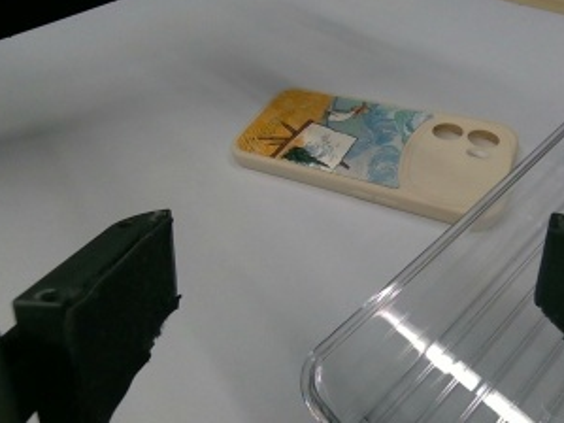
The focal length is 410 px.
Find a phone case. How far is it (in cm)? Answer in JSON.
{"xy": [419, 161], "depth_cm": 23.5}
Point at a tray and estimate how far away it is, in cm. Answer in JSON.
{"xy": [449, 352], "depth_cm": 17.0}
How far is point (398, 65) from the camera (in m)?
0.332
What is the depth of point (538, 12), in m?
0.366
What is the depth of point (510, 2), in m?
0.385
